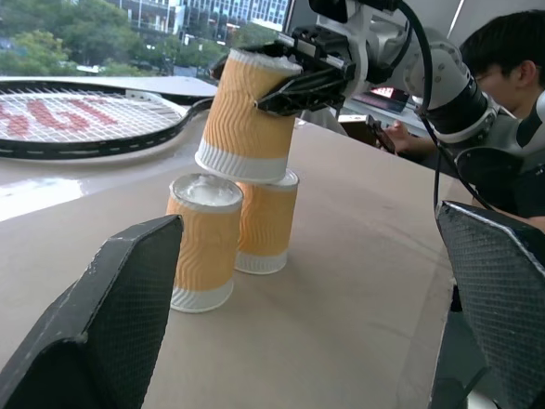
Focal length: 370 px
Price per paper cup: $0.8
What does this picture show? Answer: A robot arm with a black gripper holds a paper cup above two other upside-down cups on a table, with a racket by the window and a person in the background.
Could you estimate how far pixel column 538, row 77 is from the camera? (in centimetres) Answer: 88.6
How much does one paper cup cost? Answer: $0.8
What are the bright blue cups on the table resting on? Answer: The cups aren't bright blue; they are orange-tan and white, and they rest on the table.
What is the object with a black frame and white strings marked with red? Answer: It is a sports racket.
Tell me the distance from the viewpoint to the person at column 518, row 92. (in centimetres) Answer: 90.6
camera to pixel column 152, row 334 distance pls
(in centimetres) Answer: 7.8
